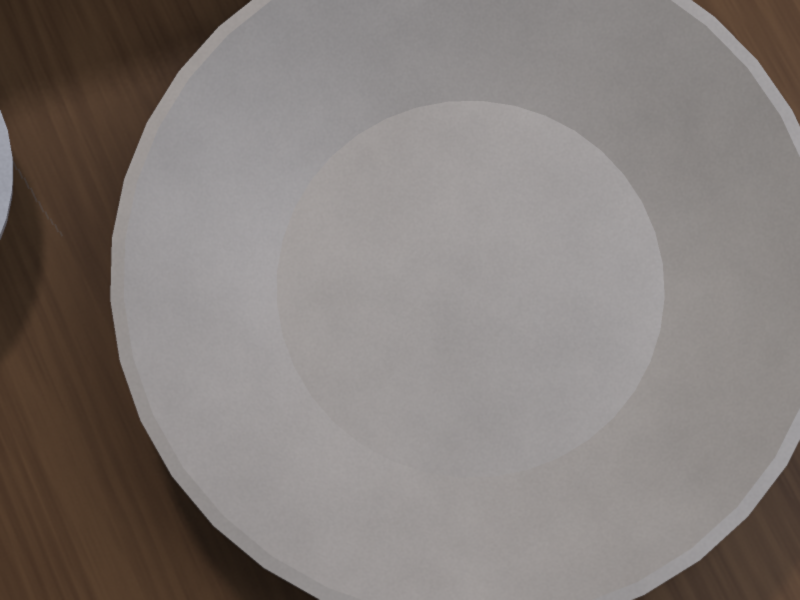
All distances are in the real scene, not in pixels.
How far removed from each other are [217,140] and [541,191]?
78mm

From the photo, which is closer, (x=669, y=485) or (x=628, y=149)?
(x=669, y=485)

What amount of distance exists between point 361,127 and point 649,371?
0.090m

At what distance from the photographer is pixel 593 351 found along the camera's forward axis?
1.217 feet

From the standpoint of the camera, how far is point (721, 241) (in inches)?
14.55

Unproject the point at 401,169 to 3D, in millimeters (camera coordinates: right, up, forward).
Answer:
(0, 31, 381)

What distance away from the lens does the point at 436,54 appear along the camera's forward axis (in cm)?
38.2

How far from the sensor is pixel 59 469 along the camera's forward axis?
0.370 meters

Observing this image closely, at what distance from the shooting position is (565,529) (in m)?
0.353

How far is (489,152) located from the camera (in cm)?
38.2

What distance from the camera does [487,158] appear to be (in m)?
0.382

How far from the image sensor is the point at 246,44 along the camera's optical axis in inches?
14.57

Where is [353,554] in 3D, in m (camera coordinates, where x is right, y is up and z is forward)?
(-0.010, -0.056, 0.347)

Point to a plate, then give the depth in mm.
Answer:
(466, 292), 374 mm

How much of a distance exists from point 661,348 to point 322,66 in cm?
10.4

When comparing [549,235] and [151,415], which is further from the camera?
[549,235]
